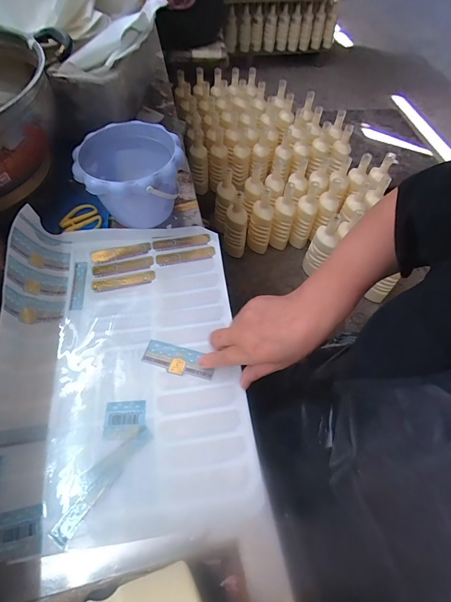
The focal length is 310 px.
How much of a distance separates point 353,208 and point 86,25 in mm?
926

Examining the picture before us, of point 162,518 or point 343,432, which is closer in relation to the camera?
point 343,432

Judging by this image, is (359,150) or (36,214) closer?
(36,214)

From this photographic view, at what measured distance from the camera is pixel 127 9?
63.6 centimetres

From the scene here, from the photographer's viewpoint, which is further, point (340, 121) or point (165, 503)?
point (340, 121)

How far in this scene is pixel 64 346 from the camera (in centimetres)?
41.7

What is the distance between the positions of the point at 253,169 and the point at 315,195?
246 millimetres

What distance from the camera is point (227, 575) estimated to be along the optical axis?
0.912 feet

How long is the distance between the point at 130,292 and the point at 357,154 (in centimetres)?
179.3

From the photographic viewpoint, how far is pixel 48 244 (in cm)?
47.8

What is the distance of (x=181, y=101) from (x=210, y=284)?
4.714ft

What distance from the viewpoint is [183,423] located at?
371mm

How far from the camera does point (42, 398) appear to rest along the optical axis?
1.253ft

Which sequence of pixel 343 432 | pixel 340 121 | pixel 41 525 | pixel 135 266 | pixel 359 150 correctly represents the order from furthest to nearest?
pixel 359 150 → pixel 340 121 → pixel 135 266 → pixel 41 525 → pixel 343 432

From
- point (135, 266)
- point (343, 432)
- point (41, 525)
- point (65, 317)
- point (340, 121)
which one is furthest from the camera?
point (340, 121)

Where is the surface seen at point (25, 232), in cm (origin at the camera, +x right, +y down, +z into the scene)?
(-28.3, -9.6, 44.1)

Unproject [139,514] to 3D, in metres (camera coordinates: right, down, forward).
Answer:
(-0.090, 0.222, 0.325)

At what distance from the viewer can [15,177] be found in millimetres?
420

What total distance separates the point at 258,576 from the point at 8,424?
1.045 feet

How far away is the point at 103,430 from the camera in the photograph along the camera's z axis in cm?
36.4

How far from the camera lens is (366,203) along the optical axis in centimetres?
112.8

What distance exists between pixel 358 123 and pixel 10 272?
2063mm

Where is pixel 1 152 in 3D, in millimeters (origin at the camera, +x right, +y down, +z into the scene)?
(-271, -180, 377)
